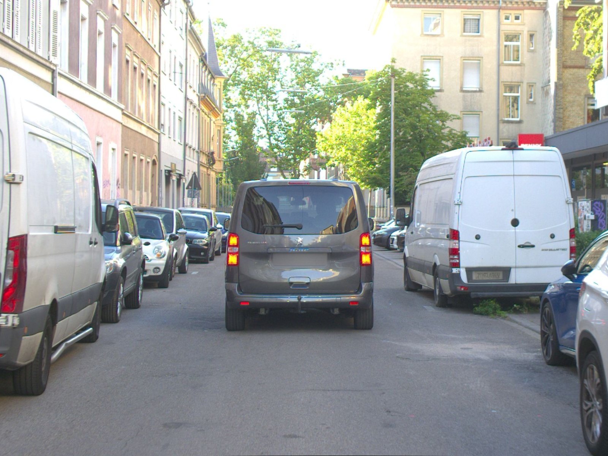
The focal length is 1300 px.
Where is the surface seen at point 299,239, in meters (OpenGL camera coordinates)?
(-0.05, -0.14, -15.36)

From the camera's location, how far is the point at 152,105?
51.7 metres

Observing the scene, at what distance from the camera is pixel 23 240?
9.49 m

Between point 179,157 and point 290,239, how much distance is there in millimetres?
47662

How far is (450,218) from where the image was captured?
2062 cm

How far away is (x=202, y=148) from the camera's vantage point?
73.9 metres

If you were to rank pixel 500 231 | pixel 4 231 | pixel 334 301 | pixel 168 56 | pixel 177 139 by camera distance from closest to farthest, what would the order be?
pixel 4 231 < pixel 334 301 < pixel 500 231 < pixel 168 56 < pixel 177 139

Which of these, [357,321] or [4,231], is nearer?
[4,231]

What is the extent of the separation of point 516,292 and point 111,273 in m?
6.96

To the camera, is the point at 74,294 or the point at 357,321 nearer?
the point at 74,294

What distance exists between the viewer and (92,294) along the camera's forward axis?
521 inches

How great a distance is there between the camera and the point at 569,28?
78.6 metres

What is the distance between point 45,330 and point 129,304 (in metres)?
7.44

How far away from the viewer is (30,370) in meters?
10.5

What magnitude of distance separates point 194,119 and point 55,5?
36.9m

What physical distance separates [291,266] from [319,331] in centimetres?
110

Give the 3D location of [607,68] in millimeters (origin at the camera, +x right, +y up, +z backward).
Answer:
(17419, 9076, -74552)

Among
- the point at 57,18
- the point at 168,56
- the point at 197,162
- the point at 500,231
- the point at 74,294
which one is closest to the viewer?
the point at 74,294

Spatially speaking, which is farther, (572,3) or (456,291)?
(572,3)

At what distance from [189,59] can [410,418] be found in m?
57.7

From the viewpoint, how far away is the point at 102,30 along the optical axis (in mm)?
38839

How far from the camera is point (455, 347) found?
14489mm

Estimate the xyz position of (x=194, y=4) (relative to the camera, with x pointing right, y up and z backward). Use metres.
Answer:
(-5.73, 11.64, -68.25)
